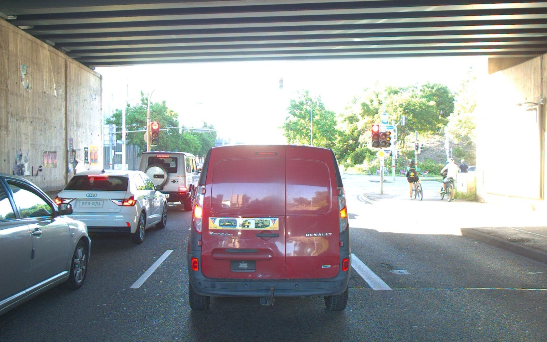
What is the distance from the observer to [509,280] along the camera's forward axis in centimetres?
720

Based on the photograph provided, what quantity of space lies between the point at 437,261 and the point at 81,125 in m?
13.4

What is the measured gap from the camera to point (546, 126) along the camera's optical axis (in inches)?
600

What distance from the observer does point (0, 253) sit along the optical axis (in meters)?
4.27

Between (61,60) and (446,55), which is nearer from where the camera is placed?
(61,60)

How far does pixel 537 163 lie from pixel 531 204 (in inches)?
53.8

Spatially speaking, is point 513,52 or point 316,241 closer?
point 316,241

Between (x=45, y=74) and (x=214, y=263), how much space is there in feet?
38.8

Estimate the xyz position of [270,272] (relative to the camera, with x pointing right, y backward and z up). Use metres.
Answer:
(-0.03, -5.03, -0.96)

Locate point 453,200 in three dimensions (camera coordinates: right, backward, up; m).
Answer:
(7.20, -20.21, -1.12)

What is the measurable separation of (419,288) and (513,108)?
41.9ft

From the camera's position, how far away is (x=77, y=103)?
17259mm

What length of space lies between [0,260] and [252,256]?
7.34 ft

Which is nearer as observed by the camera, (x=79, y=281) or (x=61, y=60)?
(x=79, y=281)

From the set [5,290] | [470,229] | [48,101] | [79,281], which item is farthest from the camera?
[48,101]

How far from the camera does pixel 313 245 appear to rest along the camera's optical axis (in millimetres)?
5089

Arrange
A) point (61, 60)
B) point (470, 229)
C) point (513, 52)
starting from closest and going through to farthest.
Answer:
point (470, 229) < point (61, 60) < point (513, 52)

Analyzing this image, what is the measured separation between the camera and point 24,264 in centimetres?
467

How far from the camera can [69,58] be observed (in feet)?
54.5

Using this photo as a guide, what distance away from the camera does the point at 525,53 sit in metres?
17.8

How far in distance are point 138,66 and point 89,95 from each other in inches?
89.3

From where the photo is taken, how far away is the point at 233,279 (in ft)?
16.5

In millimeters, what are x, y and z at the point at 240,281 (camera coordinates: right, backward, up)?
(-323, -5032, -1050)
